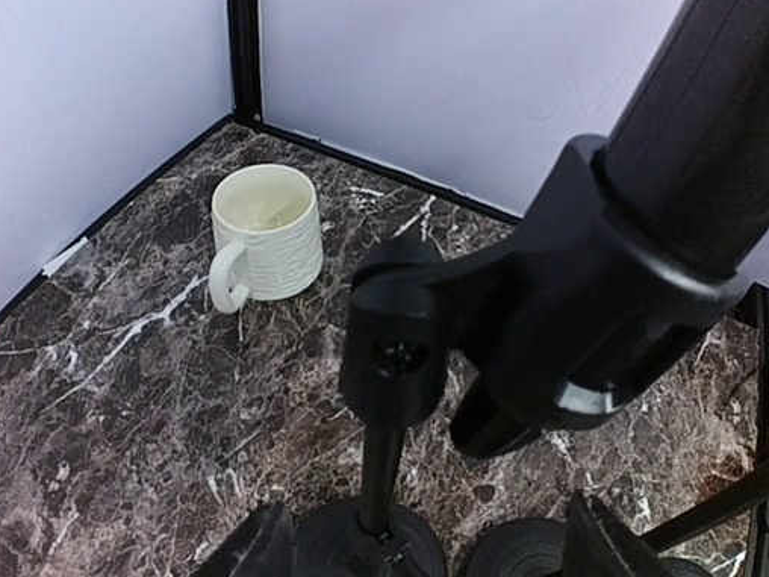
(1) Would the gripper have to move left or right to meet the cream mug at pixel (267, 203)?
Solution: Left
(2) fingertips to the cream mug at pixel (267, 203), forward component along the approach axis only (centimeters)?
Solution: Roughly 38.7 centimetres
